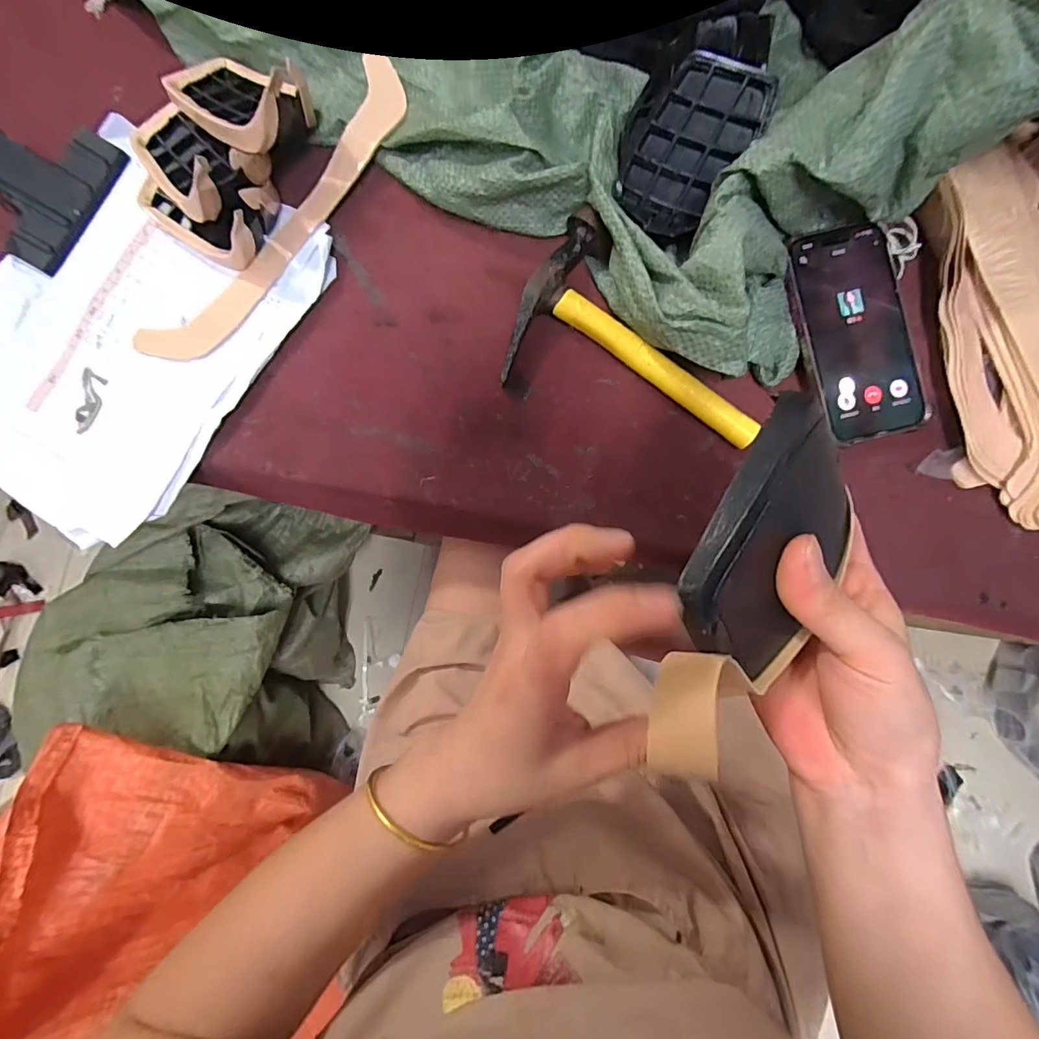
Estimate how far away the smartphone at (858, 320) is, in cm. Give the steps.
Edge pixels: (833, 229), (878, 436)
Real size across the view ~ 14.7 cm
Apparent size = sqrt((878 - 833)**2 + (436 - 229)**2) = 212 px
Focal length ~ 490 px
Distance from the camera = focal length * real size / apparent size = 490 * 14.7 / 212 = 34.0 cm
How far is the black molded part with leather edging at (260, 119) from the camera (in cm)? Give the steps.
Edge pixels: (162, 85), (315, 117)
Real size across the view ~ 11.8 cm
Apparent size = sqrt((315 - 162)**2 + (117 - 85)**2) = 156 px
Distance from the camera = focal length * real size / apparent size = 490 * 11.8 / 156 = 37.1 cm
